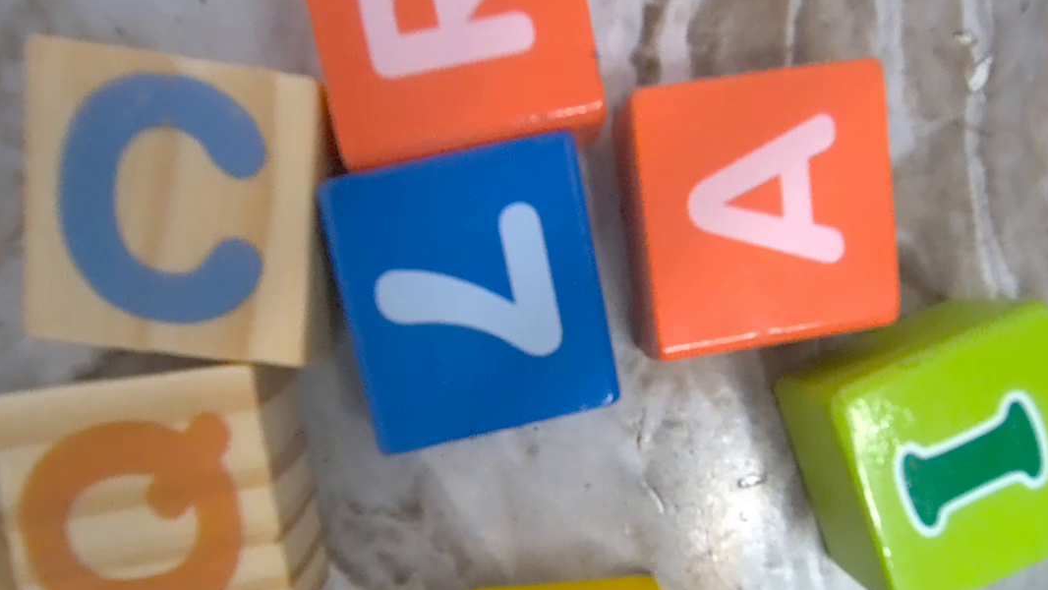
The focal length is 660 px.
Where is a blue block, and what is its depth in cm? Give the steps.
Position in the image: (460, 245)
Edge pixels: (348, 319), (596, 267)
Span in pixels = √((596 − 348)² + (319 − 267)²) = 253 px
Real span ≈ 2.9 cm
Distance from the camera = focal length × real span ÷ span in pixels = 660 × 2.9 ÷ 253 = 7.6 cm
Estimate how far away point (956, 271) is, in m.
0.096
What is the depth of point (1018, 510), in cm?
8.0
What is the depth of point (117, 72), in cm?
7.0
